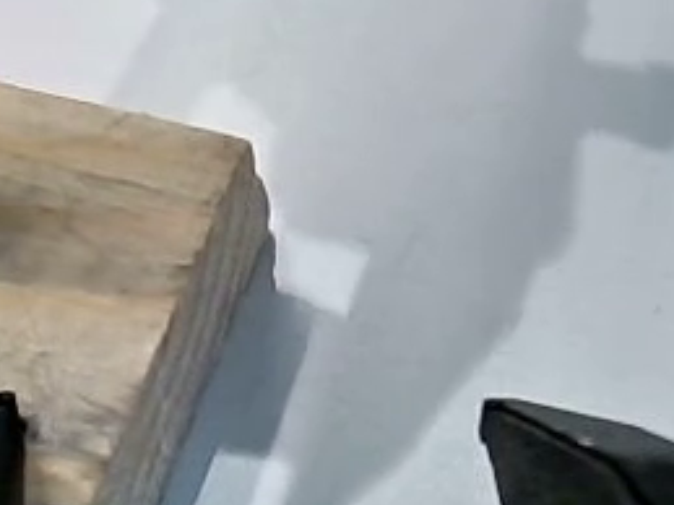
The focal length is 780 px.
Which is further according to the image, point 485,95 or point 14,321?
point 485,95

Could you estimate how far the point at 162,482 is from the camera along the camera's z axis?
0.111 meters

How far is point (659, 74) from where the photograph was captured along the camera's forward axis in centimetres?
16.3

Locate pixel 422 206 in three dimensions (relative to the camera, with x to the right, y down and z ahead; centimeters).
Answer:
(1.5, -0.8, 14.7)

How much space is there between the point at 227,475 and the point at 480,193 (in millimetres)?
69

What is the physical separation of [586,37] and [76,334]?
11.8cm

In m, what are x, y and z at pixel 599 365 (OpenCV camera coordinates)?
(0.041, 0.018, 0.129)

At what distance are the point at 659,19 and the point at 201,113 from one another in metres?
0.091

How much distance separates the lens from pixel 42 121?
0.122 metres

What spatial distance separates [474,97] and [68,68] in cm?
8.3

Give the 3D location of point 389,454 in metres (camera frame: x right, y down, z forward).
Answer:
(0.008, 0.031, 0.118)

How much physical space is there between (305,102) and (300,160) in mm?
14

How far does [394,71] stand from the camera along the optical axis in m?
0.166

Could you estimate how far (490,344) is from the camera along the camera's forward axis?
130 mm

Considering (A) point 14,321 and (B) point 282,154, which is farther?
(B) point 282,154

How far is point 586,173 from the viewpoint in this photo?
0.151 m

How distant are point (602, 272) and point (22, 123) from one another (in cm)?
9.8

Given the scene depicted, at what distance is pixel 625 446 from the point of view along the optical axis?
7.7 centimetres

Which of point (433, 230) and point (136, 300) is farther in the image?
point (433, 230)

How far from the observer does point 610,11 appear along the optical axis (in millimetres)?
173

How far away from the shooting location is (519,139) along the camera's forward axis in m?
0.155
